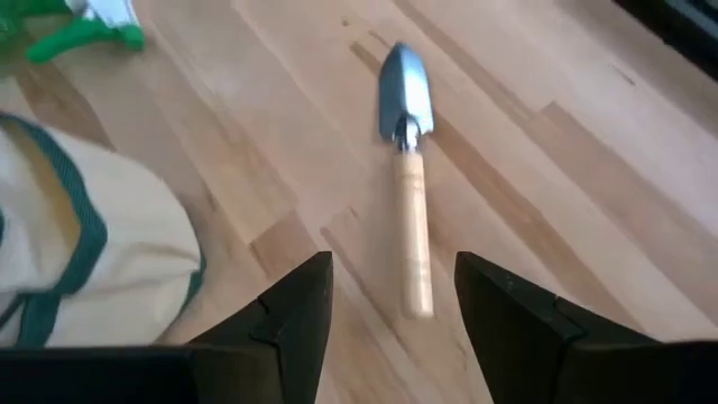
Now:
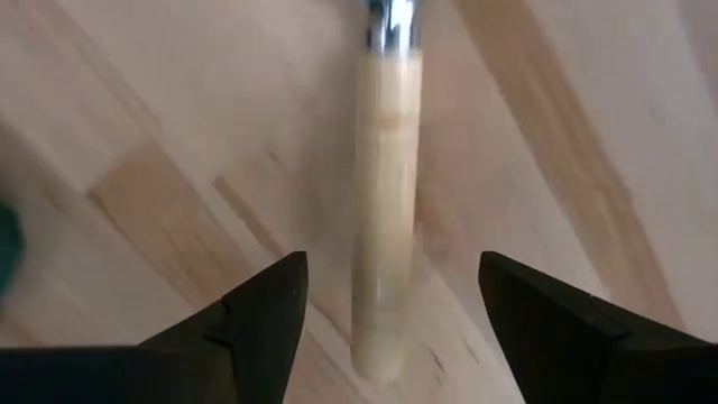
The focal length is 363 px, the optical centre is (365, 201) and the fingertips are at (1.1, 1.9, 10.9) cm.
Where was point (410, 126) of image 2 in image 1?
[419, 180]
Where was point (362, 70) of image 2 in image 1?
[396, 159]
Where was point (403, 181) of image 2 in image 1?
[418, 204]
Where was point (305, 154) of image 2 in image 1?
[369, 209]
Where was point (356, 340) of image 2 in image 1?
[401, 287]
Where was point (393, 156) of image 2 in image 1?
[412, 193]
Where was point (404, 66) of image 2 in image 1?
[414, 157]
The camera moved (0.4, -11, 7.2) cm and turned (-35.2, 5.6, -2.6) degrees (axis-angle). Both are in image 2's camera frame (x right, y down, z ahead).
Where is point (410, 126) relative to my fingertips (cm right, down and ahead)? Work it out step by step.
In image 1: (419, 180)
Lens distortion: small
Without the rotation = (419, 180) rotated by (35.2, -5.6, 2.6) degrees = (399, -83)
Disparity in y = -83 − 126 = -209 px
Pixels from centre = -83 − 201 = -284 px
Depth = (focal length × move down − pixels from centre × move ahead) ÷ disparity = (363 × (-11) − (-284) × 7.2) ÷ (-209) = (-3993 − (-2044.8)) ÷ (-209) = -1948.2 ÷ (-209) = 9.3 cm
Right of the camera = (x − centre x) × depth ÷ focal length = (410 − 365) × 9.3 ÷ 363 = 1.2 cm
Down from the camera = (y − centre y) × depth ÷ focal length = (126 − 201) × 9.3 ÷ 363 = -1.9 cm
Offset = (right, down, depth) − fingertips = (1.2, -1.9, 9.3) − (1.1, 1.9, 10.9) = (0.1, -3.8, -1.6) cm
Between the fingers? no
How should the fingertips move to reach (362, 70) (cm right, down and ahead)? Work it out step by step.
In image 1: (396, 159)
Lens distortion: small
Without the rotation = (396, 159) rotated by (35.2, -5.6, 2.6) degrees = (372, -121)
Disparity in y = -121 − 70 = -191 px
Pixels from centre = -121 − 201 = -322 px
Depth = (focal length × move down − pixels from centre × move ahead) ÷ disparity = (363 × (-11) − (-322) × 7.2) ÷ (-191) = (-3993 − (-2318.4)) ÷ (-191) = -1674.6 ÷ (-191) = 8.8 cm
Right of the camera = (x − centre x) × depth ÷ focal length = (362 − 365) × 8.8 ÷ 363 = -0.1 cm
Down from the camera = (y − centre y) × depth ÷ focal length = (70 − 201) × 8.8 ÷ 363 = -3.2 cm
Offset = (right, down, depth) − fingertips = (-0.1, -3.2, 8.8) − (1.1, 1.9, 10.9) = (-1.2, -5.1, -2.1) cm
Between the fingers? no
